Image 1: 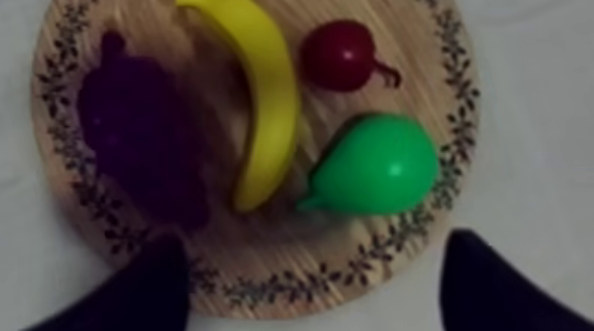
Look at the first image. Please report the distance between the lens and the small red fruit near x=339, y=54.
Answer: In camera coordinates, the small red fruit near x=339, y=54 has a depth of 35.2 cm.
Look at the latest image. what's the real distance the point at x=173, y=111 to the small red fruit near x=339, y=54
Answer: Taking depth into account, the point at x=173, y=111 and the small red fruit near x=339, y=54 are 10.6 cm apart.
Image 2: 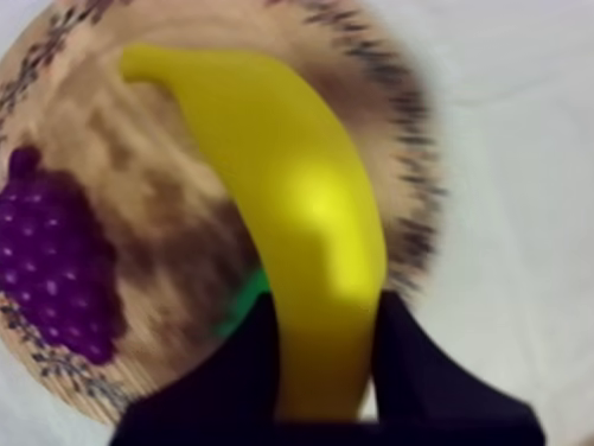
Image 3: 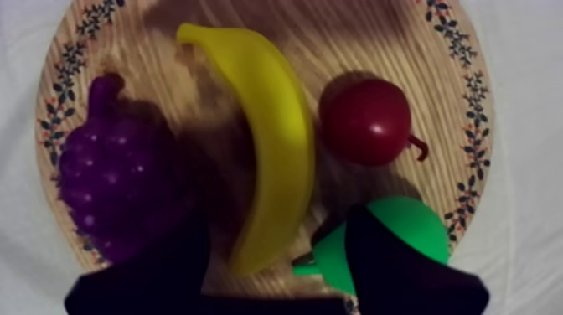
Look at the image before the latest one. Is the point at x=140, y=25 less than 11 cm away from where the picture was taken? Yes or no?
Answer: No
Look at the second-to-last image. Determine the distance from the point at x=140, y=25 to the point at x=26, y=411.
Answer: The distance from the point at x=140, y=25 to the point at x=26, y=411 is 25.7 cm.
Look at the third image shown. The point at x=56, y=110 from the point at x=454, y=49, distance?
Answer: A string stretched from the point at x=56, y=110 to the point at x=454, y=49 would measure 25.4 cm.
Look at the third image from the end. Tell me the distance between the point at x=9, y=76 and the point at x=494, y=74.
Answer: The point at x=494, y=74 lies at a distance from the point at x=9, y=76 of about 34.6 cm.
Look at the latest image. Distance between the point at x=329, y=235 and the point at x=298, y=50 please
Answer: From the point at x=329, y=235 to the point at x=298, y=50 it is 10.9 cm.
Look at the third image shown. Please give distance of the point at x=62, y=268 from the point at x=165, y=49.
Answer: distance from the point at x=62, y=268 to the point at x=165, y=49 is roughly 16.8 cm
